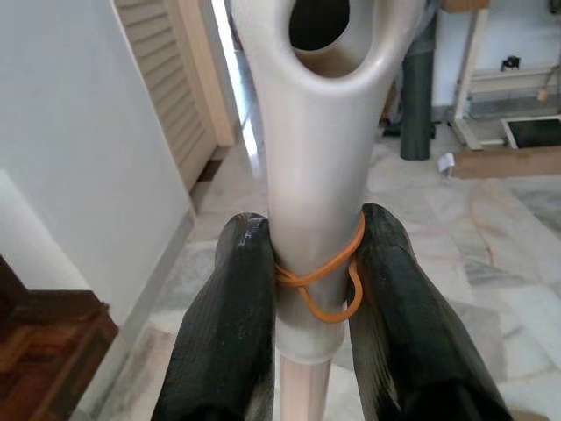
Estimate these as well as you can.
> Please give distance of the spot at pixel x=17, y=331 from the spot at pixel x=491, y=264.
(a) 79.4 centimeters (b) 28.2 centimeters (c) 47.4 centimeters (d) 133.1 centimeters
d
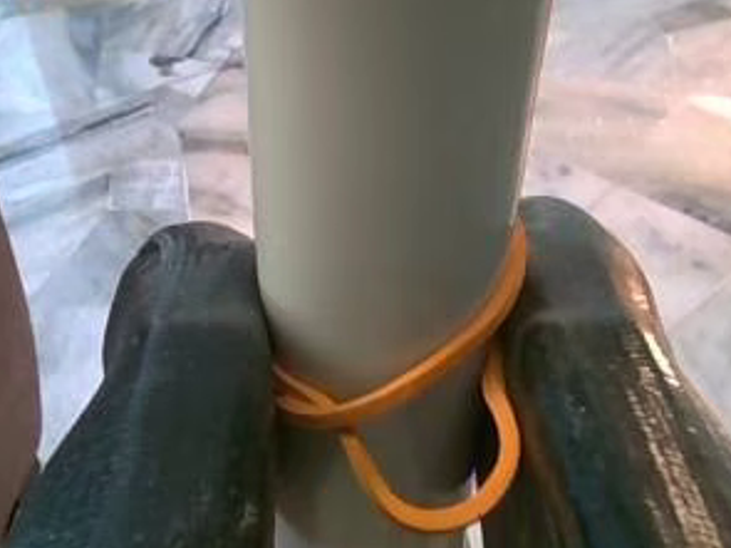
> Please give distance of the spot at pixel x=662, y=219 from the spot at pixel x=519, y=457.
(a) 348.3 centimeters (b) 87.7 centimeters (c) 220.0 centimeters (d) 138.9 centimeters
d
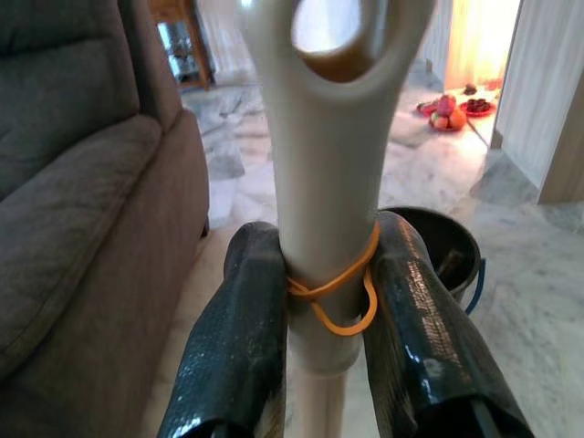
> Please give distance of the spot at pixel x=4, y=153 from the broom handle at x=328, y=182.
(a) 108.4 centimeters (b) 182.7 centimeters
a
